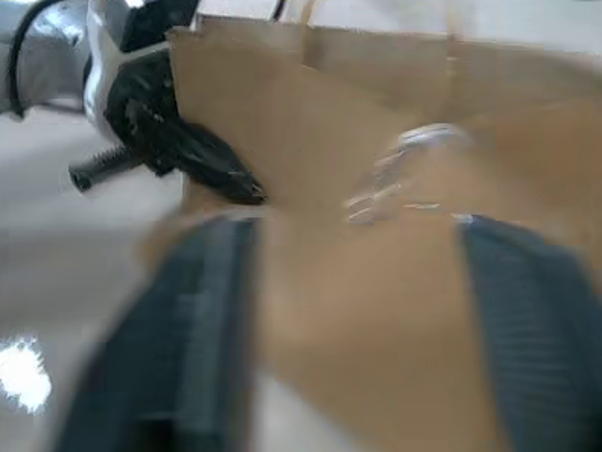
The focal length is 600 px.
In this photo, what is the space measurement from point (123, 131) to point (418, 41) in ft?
0.532

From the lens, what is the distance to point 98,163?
29.6cm

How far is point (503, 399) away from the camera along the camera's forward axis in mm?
79

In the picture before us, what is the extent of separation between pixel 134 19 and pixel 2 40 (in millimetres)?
113

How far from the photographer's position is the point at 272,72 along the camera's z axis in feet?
0.800

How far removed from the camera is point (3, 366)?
32.5 centimetres

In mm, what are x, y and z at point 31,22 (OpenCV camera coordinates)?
(-144, -108, 309)

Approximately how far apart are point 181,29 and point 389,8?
0.383 meters

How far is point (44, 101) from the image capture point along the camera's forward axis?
0.344 meters

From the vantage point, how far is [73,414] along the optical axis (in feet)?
0.202

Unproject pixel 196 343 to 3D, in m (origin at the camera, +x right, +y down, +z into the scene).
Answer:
(-0.011, 0.013, 0.066)

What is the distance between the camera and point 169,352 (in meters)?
0.065

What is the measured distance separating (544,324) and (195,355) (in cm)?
4.0

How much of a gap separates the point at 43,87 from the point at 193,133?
116mm

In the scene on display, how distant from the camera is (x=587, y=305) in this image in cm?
7.3

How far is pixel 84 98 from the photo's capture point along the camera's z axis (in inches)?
12.17

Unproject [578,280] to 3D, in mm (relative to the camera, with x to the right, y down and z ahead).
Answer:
(35, 7, 76)

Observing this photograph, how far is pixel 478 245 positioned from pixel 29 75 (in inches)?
12.07
